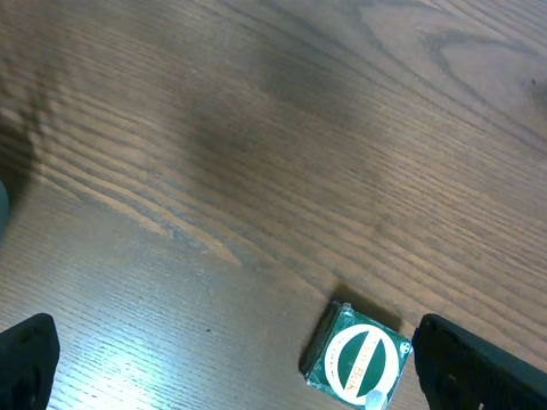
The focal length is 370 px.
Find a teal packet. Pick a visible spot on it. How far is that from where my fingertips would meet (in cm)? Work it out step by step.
Where the fingertips would meet: pixel (229, 336), depth ≈ 9.5 cm
Teal packet: pixel (358, 352), depth ≈ 26.8 cm
Ahead = object depth - fingertip depth = 26.8 - 9.5 = 17.3 cm
Right of the fingertips ≈ 9.2 cm
Down from the fingertips ≈ 7.3 cm
Total distance = √(ahead² + right² + down²) = √(17.3² + 9.2² + 7.3²) = 20.9 cm
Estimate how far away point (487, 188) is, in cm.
32.4
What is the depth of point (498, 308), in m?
0.309
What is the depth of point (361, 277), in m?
0.302
